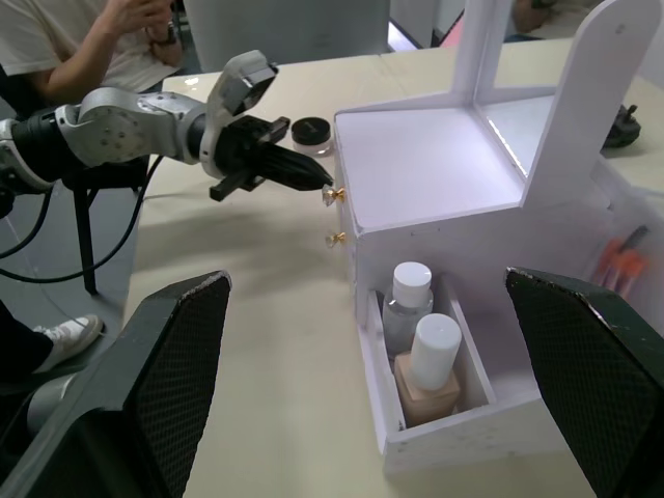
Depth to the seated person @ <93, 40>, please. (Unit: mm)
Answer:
The distance between the lens and the seated person @ <93, 40> is 874 mm.
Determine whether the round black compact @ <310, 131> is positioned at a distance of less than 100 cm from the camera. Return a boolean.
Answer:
true
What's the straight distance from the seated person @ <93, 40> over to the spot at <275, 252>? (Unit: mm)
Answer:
Measured in 3D, the distance from the seated person @ <93, 40> to the spot at <275, 252> is 791 mm.
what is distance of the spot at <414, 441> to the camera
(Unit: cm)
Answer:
The spot at <414, 441> is at a depth of 22.9 cm.
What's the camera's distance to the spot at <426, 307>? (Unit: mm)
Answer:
Looking through the camera, the spot at <426, 307> is about 252 mm away.
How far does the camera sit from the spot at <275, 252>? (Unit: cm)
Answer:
The range from the camera to the spot at <275, 252> is 41.4 cm.
